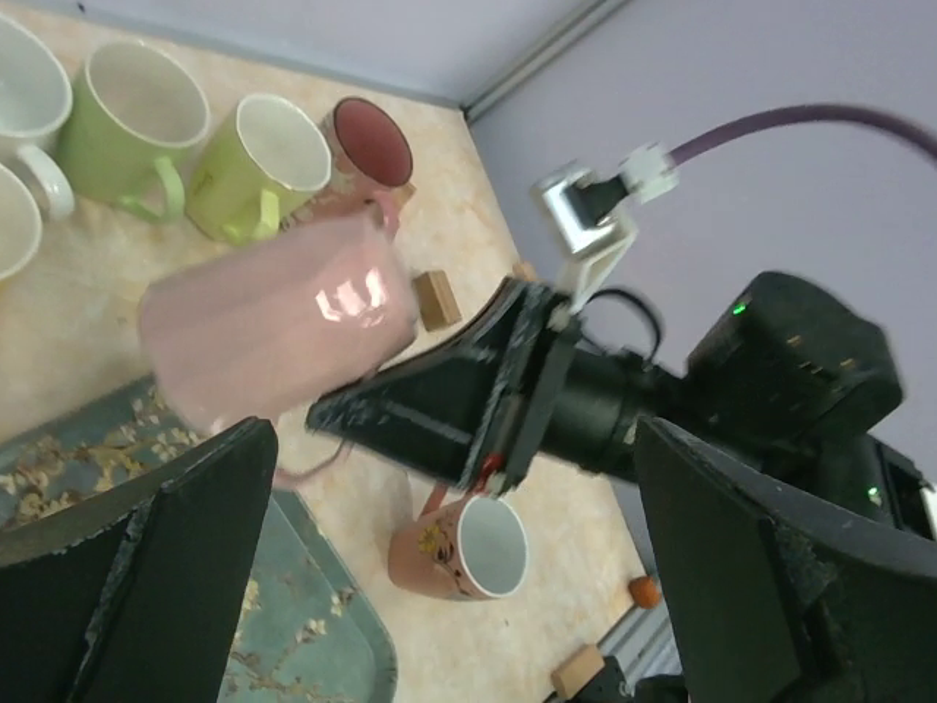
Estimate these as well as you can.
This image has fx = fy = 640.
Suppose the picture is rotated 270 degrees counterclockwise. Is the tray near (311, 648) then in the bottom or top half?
Top
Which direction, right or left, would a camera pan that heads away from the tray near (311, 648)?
Right
